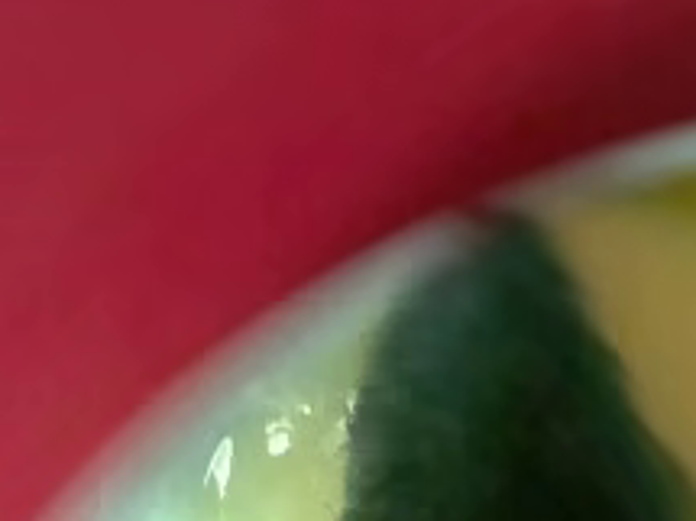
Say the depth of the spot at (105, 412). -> 110 mm
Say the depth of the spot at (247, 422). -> 107 mm
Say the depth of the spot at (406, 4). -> 94 mm
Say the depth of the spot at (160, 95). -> 99 mm
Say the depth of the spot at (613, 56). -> 94 mm
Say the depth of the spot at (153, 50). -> 98 mm
